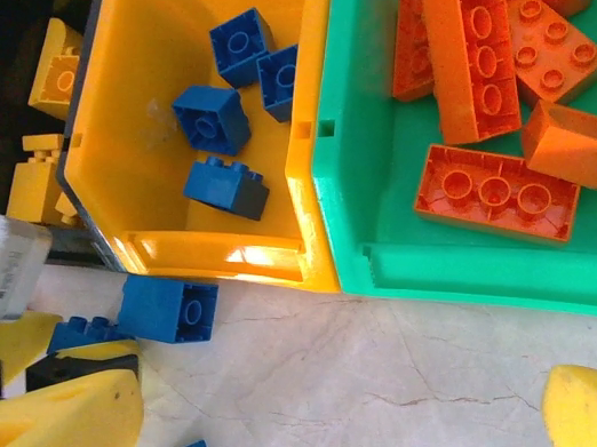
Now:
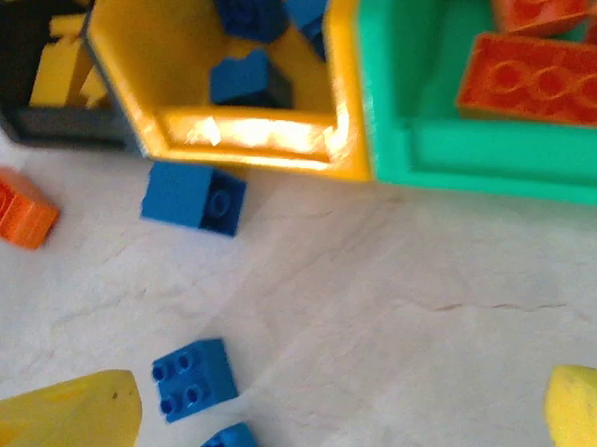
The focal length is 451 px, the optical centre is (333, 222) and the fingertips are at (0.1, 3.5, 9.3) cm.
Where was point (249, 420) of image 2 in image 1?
out of view
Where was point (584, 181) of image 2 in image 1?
[528, 291]
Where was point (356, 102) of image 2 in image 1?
[319, 233]
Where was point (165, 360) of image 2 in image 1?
out of view
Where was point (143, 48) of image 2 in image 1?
[115, 180]
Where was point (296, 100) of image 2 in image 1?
[265, 211]
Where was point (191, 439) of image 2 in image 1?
out of view
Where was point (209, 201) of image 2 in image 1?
[183, 311]
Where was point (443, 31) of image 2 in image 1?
[397, 137]
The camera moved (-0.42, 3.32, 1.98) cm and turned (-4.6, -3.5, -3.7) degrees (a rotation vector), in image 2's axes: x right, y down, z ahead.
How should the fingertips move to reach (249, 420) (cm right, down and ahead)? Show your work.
In image 1: out of view, so can't triangulate
Depth by eye ≈ 22.1 cm
Right of the camera = (x - centre x) * depth / focal length = (249 - 333) * 22.1 / 451 = -4.1 cm
Down from the camera = (y - centre y) * depth / focal length = (420 - 222) * 22.1 / 451 = 9.7 cm
From the fingertips = (right, down, depth) - fingertips = (-4.1, 9.7, 22.1) - (0.1, 3.5, 9.3) = (-4.2, 6.2, 12.8) cm
Is that point where the fingertips would close? no
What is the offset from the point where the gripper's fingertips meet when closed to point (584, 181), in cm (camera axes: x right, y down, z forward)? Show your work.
In image 1: (528, 291)
Lens distortion: small
Without the rotation = (528, 291) rotated by (4.6, 3.5, 3.7) degrees = (556, 269)
Disparity in y = 269 - 181 = 88 px
Pixels from centre = 269 - 222 = 47 px
Depth = (focal length * move down - pixels from centre * move ahead) / disparity = (451 * 3.32 - 47 * 1.98) / 88 = (1497.32 - 93.06) / 88 = 1404.26 / 88 = 16.0 cm
Right of the camera = (x - centre x) * depth / focal length = (584 - 333) * 16.0 / 451 = 8.9 cm
Down from the camera = (y - centre y) * depth / focal length = (181 - 222) * 16.0 / 451 = -1.5 cm
From the fingertips = (right, down, depth) - fingertips = (8.9, -1.5, 16.0) - (0.1, 3.5, 9.3) = (8.8, -5.0, 6.7) cm
Is that point where the fingertips would close? no
